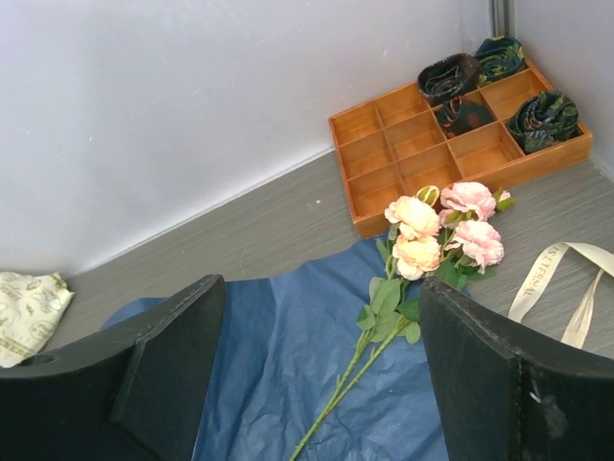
camera range to the point at 368,329 - 54.8 centimeters
the point at 246,31 z distance from camera - 63.7 centimeters
depth to the point at 274,160 - 82.2 centimeters
closest to lens, the point at 310,306 or the point at 99,177 - the point at 310,306
the point at 568,337 depth value - 45.4 centimeters
